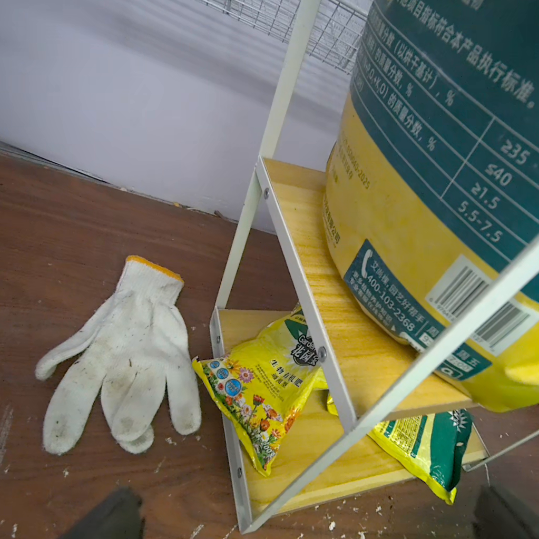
If this photo were printed and then turned round through a full circle, which side would the white cotton work glove be on, left or right?
1: right
2: left
2
Which side should I shove the white cotton work glove from, right or left, so it slides out of the frame across the closer side edge?
1: right
2: left
1
